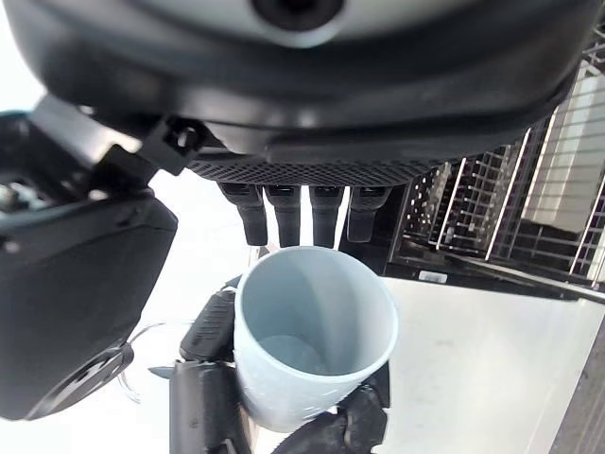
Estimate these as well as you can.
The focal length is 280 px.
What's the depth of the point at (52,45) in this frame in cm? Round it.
around 4 cm
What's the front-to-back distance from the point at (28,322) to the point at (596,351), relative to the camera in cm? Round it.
around 68 cm
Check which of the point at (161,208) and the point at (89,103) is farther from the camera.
the point at (161,208)
